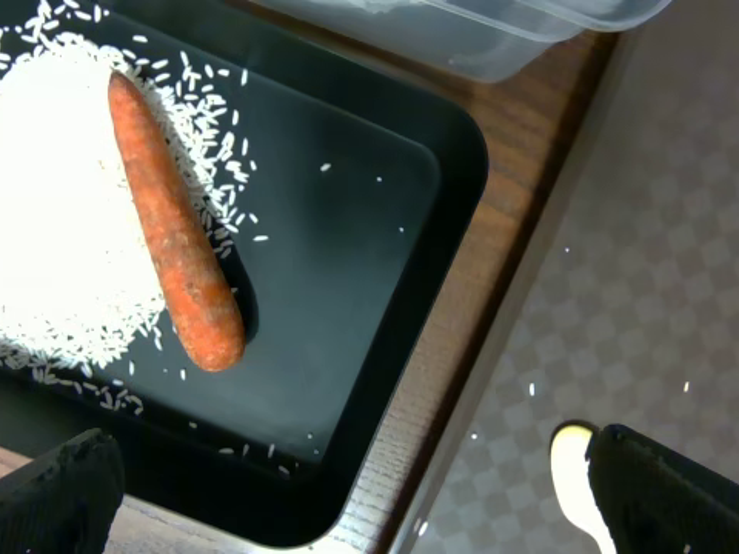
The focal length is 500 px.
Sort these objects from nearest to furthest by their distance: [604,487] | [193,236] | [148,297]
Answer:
[604,487]
[193,236]
[148,297]

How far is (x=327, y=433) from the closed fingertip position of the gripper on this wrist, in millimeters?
143

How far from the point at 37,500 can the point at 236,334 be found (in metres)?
0.14

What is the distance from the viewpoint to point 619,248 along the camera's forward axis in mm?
234

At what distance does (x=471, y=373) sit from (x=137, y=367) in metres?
0.15

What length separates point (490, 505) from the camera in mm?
240

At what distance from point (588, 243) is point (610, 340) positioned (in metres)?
0.05

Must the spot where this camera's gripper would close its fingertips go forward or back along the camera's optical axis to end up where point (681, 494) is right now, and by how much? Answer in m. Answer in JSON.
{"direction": "back", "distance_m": 0.023}

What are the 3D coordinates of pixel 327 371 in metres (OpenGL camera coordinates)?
(-0.020, -0.044, -0.230)

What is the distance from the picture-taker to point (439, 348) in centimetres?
23.4

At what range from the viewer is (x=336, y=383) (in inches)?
9.08

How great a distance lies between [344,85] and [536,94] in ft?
0.29

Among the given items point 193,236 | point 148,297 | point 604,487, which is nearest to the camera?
point 604,487

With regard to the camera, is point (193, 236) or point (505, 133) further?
point (505, 133)

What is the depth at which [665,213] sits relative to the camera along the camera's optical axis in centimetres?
23.4

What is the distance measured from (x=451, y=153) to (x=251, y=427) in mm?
152

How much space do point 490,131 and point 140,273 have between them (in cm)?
16.9

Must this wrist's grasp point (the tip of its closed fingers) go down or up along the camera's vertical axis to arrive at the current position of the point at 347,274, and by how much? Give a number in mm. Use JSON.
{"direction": "up", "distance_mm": 35}

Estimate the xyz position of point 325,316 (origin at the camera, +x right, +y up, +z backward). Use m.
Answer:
(-0.020, -0.018, -0.228)

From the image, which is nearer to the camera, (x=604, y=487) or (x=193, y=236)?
(x=604, y=487)

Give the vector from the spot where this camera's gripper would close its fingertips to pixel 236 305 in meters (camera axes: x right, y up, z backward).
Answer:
(-0.052, 0.022, -0.115)

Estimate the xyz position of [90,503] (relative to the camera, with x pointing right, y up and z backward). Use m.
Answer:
(-0.048, -0.039, -0.083)

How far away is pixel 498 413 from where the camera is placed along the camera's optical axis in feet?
0.78

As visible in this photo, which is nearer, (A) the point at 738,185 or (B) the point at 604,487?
(B) the point at 604,487

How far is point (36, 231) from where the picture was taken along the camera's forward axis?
8.48 inches

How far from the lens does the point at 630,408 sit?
240 mm

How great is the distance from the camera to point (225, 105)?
0.22 m
